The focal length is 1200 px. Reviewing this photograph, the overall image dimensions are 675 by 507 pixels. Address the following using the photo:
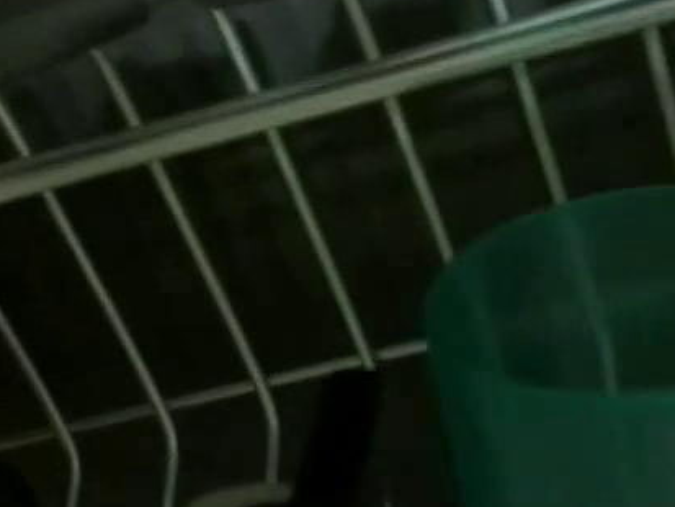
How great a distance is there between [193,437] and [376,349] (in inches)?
2.37

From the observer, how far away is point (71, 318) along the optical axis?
1.100 ft

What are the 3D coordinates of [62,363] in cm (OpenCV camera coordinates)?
(-7.5, 3.1, 34.2)

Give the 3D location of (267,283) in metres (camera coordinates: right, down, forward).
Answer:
(-0.018, 0.008, 0.320)

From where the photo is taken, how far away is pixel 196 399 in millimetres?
337

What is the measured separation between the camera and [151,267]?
0.325 metres

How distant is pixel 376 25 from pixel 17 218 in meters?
0.109

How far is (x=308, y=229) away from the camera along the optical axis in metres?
0.310

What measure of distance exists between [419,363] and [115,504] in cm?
10.1

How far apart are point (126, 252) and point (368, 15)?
92 mm

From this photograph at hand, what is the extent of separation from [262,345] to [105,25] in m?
0.135

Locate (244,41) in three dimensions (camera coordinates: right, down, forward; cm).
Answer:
(-2.2, -5.1, 29.5)

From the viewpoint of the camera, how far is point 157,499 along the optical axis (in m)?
0.349

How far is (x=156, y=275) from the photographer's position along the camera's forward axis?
1.068 feet

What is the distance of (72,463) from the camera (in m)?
0.348

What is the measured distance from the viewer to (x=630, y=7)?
19.1 cm

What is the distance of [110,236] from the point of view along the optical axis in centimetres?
32.3
